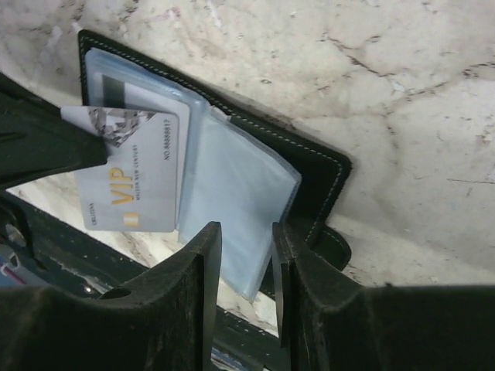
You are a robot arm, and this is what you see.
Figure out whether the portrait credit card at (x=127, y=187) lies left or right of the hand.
left

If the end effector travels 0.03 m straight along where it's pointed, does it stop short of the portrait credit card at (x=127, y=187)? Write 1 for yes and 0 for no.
1

